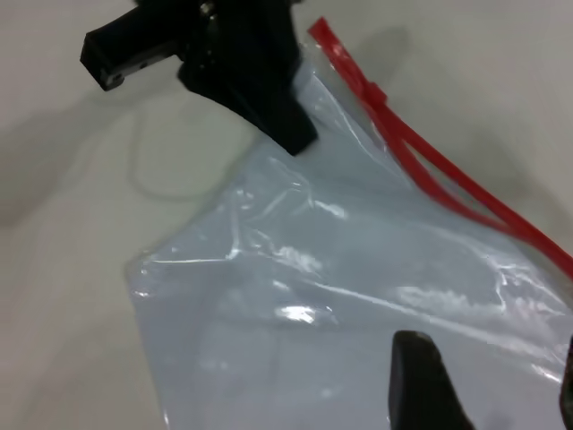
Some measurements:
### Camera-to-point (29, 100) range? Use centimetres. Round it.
51

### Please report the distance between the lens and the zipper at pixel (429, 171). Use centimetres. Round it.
32

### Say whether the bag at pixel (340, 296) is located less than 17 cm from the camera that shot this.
no

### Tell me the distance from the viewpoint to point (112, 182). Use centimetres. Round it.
42

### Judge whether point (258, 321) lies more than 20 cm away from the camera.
yes

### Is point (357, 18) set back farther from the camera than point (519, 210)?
yes

